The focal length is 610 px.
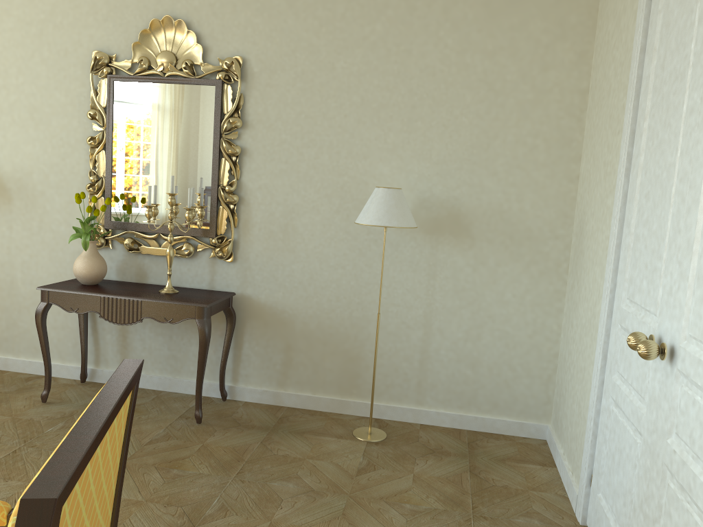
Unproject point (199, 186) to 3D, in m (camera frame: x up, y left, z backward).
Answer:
(0.52, 1.03, -4.11)

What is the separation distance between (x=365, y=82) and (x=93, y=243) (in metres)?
2.07

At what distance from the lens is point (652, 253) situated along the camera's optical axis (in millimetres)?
2342

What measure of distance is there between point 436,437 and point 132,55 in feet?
10.6

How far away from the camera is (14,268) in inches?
176

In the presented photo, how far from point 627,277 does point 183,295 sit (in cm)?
261

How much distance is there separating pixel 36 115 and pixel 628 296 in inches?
157

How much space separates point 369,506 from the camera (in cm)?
297

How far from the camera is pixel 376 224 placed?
3.50m

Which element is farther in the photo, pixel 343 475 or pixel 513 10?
pixel 513 10

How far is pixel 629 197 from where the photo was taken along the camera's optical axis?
2.69 m

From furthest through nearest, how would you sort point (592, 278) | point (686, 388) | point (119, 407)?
point (592, 278) → point (686, 388) → point (119, 407)

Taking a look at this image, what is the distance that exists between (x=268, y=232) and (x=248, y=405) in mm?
1196

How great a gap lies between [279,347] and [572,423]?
194 centimetres

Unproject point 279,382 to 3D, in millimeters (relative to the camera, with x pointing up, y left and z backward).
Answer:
(-827, 503, -4227)

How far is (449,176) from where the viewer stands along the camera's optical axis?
3.89m

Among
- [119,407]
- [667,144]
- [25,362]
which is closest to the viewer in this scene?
[119,407]

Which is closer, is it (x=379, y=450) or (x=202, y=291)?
(x=379, y=450)

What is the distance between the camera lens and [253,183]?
410 centimetres

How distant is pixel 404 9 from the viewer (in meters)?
3.82

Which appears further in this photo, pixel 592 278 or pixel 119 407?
pixel 592 278

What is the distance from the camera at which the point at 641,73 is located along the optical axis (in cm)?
267

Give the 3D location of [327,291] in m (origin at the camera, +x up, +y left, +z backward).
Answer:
(-0.19, 0.16, -4.10)
